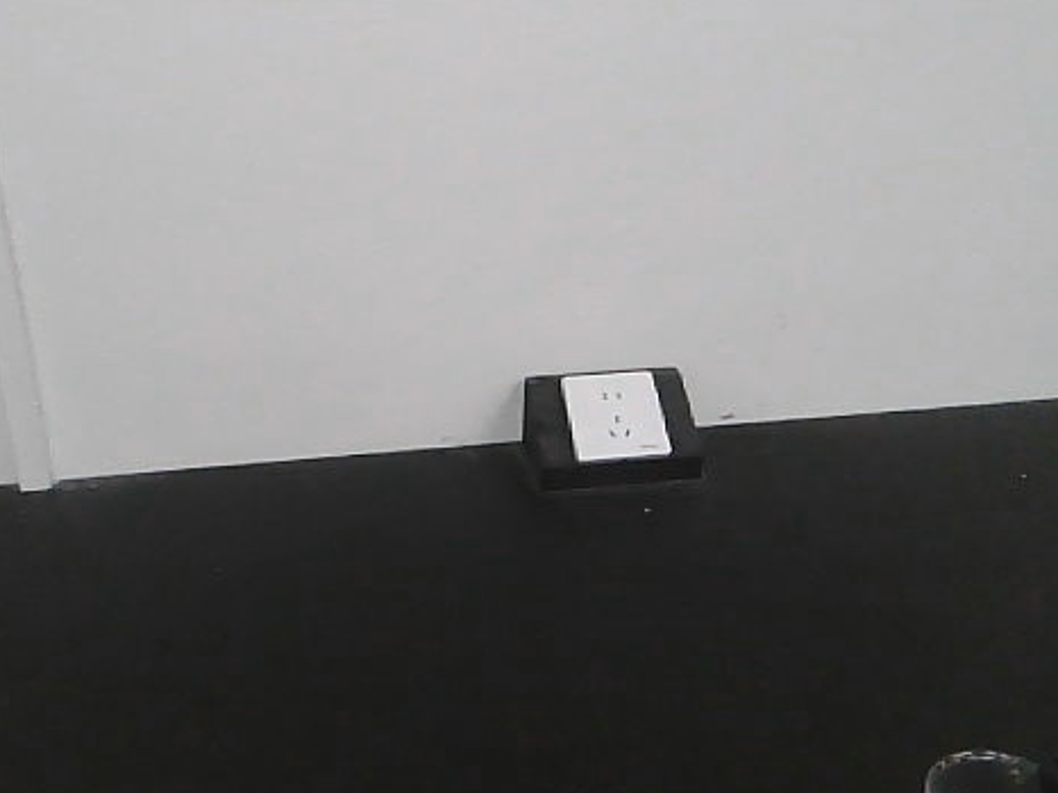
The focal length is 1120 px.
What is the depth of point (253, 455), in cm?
101.3
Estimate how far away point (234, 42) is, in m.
0.865
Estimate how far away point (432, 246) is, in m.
0.964
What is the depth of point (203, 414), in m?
0.990
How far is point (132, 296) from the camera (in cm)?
93.8
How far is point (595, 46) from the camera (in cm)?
91.1
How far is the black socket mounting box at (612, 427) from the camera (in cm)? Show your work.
Physical size ~ 10.7 cm
Endpoints: (608, 370), (616, 484)
Size in the image = sqrt((616 - 608)**2 + (484 - 370)**2) = 114 px
Depth = focal length * physical size / size in the image = 1120 * 10.7 / 114 = 105.1 cm
